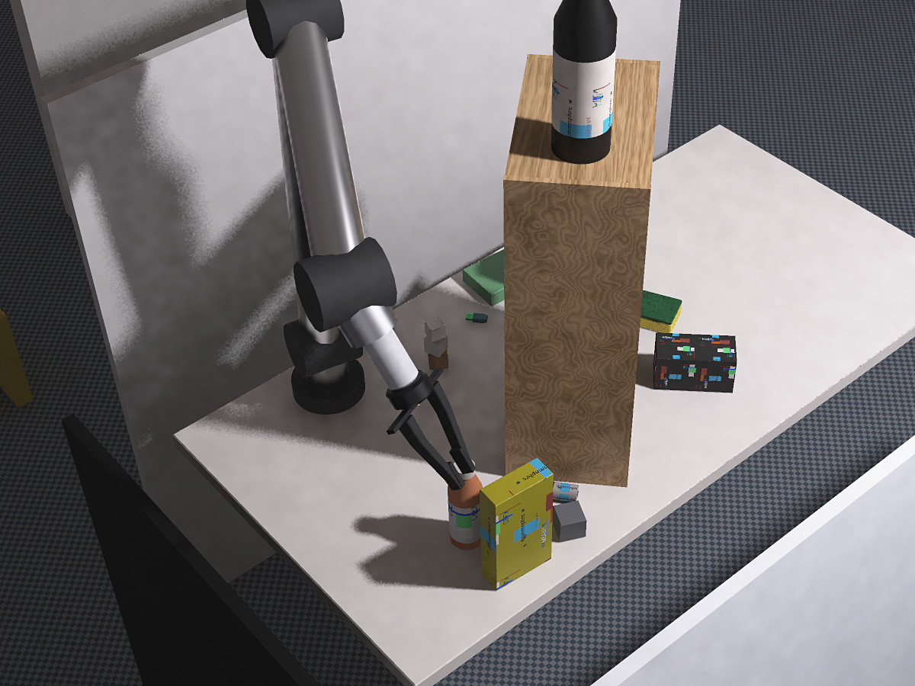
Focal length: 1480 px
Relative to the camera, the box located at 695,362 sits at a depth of 8 ft.
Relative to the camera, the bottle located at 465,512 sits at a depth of 7 ft.
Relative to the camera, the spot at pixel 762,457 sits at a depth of 10 ft.
